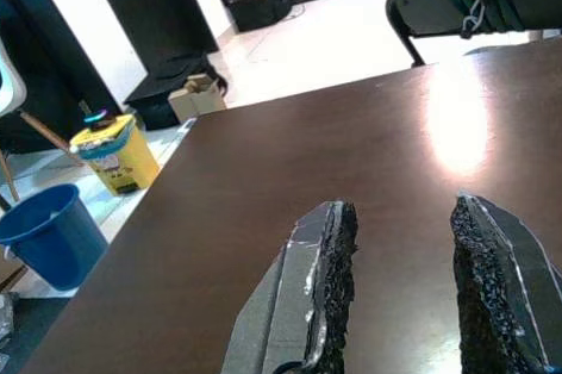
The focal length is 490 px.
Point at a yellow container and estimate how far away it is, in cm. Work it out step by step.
Location: (118, 153)
Opposite edges: (101, 130), (132, 190)
Apparent size = sqrt((132 - 101)^2 + (190 - 130)^2) = 68 px
True size: about 22.3 cm
Distance = focal length * true size / apparent size = 490 * 22.3 / 68 = 160.7 cm
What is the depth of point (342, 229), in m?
0.098
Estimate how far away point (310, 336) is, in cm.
7.1
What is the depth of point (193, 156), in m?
0.610
